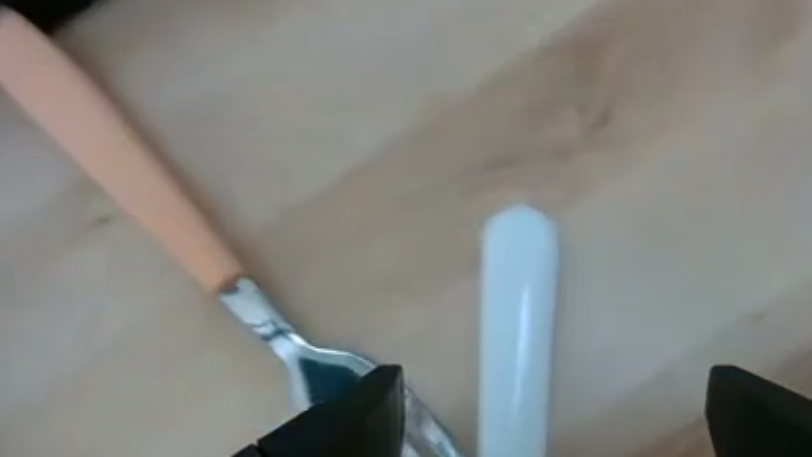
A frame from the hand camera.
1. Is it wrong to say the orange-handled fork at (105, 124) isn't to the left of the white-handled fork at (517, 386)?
yes
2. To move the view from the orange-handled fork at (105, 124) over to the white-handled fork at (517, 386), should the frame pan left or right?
right
